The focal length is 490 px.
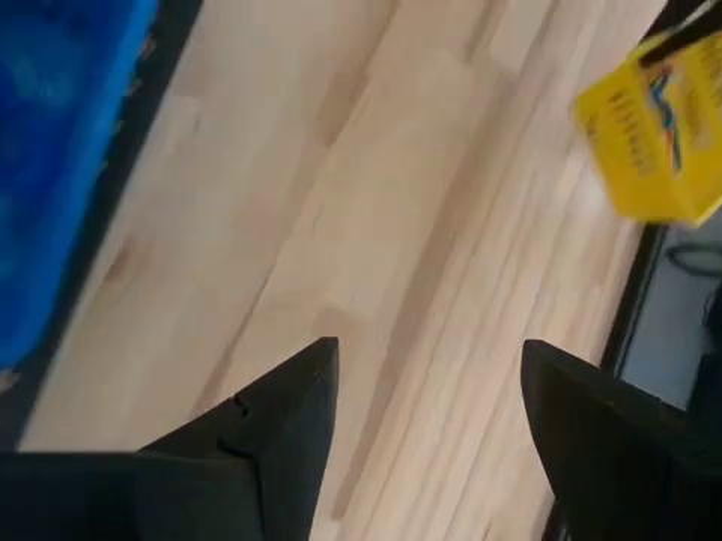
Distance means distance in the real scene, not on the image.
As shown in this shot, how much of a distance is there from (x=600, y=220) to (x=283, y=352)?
0.376 meters

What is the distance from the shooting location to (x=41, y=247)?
12.8 centimetres

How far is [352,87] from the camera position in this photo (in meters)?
0.376

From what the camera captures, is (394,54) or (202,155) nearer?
(202,155)

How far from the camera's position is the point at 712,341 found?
2.179 metres

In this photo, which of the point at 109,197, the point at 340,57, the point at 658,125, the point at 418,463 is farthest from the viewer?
the point at 418,463

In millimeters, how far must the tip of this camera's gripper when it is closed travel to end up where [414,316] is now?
306

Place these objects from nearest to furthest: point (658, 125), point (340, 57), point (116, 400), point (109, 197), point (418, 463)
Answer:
point (109, 197), point (658, 125), point (116, 400), point (340, 57), point (418, 463)

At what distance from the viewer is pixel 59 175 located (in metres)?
0.132

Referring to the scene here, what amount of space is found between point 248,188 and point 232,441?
300 mm

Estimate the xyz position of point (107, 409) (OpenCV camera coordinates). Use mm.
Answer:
(-156, 86, 311)

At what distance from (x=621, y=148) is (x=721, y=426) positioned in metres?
2.351

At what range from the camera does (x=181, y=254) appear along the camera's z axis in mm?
326

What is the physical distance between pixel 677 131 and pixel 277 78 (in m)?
0.293

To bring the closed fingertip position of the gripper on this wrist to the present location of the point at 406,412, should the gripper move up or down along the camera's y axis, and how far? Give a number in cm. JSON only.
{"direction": "down", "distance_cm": 10.2}

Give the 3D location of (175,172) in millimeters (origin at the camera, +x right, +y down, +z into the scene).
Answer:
(-119, -63, 323)

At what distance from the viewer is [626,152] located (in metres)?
0.303

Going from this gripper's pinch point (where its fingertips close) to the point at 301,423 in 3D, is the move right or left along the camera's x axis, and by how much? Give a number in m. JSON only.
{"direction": "left", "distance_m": 0.027}

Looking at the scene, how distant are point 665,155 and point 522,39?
23.3 centimetres

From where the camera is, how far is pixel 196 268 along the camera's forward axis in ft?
1.086

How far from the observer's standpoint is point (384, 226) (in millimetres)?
395

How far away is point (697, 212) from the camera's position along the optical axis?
29.3 centimetres

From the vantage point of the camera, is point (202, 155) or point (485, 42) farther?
point (485, 42)

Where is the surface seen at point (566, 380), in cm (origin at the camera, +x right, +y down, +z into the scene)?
(3.5, 1.9, 8.2)

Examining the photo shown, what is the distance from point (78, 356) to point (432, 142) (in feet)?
0.990

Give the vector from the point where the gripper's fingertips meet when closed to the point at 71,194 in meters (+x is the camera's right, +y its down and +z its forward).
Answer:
(-0.091, -0.038, 0.021)

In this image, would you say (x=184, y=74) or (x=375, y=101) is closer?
(x=184, y=74)
